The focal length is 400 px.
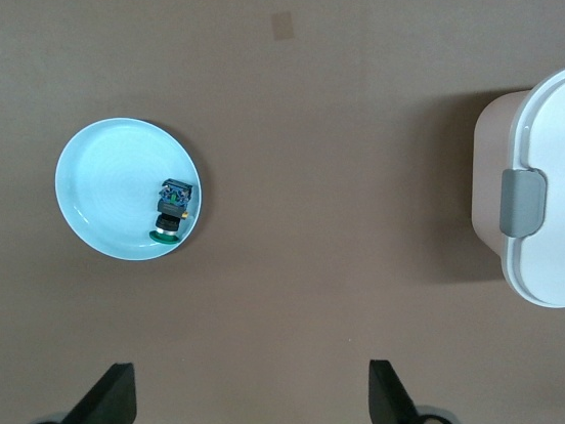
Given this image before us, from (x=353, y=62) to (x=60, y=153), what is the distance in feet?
1.26

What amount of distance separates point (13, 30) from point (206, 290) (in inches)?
15.63

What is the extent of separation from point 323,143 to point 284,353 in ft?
1.02

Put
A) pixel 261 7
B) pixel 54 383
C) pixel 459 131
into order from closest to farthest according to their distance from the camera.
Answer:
pixel 261 7 → pixel 459 131 → pixel 54 383

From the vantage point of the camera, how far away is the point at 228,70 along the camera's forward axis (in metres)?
0.48

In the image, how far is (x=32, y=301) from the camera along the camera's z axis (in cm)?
55.7

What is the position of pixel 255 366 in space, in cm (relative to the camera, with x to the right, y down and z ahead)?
(-4.1, 23.0, 58.7)

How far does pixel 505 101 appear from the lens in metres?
0.43

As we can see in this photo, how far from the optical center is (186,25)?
0.47 metres

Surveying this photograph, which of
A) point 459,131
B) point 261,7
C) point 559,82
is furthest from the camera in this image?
point 459,131

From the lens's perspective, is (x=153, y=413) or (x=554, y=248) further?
(x=153, y=413)

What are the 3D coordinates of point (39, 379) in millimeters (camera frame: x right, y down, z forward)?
(-369, 254, 590)

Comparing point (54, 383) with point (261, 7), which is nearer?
point (261, 7)

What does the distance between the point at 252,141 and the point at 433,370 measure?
1.412 feet

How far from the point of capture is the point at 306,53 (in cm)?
47.6

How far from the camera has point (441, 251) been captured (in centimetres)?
54.3

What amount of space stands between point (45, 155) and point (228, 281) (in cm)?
28.9

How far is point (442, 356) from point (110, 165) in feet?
1.78

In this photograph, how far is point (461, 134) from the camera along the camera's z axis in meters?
0.50

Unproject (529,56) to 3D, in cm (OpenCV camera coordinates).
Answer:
(29.8, -18.7, 47.9)

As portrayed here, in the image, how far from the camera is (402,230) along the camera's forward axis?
0.54 metres

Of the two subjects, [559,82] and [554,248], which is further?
[554,248]

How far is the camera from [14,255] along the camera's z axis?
1.766 ft
